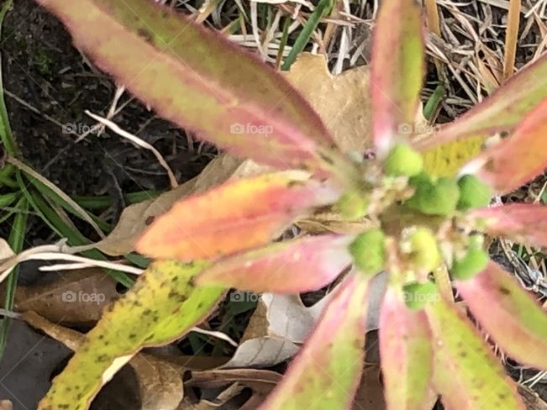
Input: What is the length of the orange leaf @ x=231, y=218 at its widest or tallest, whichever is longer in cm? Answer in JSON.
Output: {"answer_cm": 2.1}
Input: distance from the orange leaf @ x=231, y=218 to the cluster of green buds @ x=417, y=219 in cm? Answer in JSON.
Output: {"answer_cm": 2.1}
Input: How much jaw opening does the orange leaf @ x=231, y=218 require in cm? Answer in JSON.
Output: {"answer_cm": 0.7}
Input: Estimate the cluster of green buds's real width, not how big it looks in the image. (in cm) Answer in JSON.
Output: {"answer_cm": 1.6}
